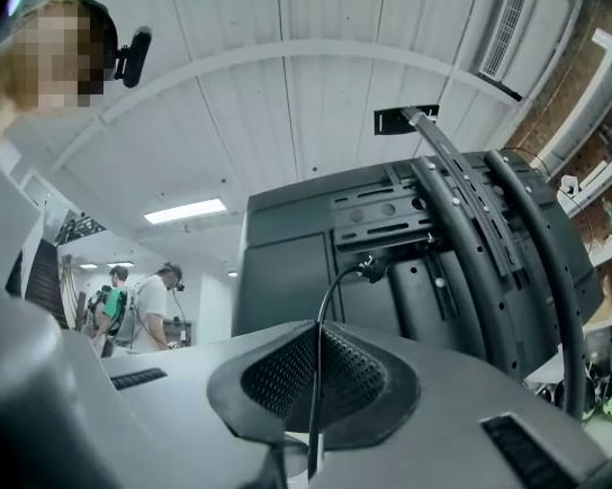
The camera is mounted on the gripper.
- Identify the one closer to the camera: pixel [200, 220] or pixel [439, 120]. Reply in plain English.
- Checking pixel [200, 220] against pixel [439, 120], the one with less depth is pixel [439, 120].
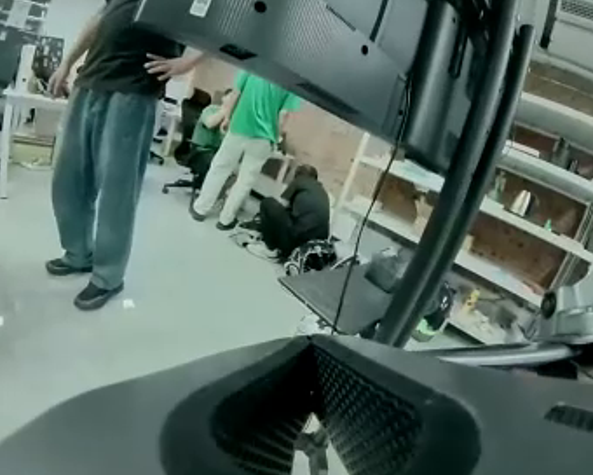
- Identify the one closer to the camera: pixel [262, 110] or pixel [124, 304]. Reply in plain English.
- Checking pixel [262, 110] against pixel [124, 304], the one with less depth is pixel [124, 304].
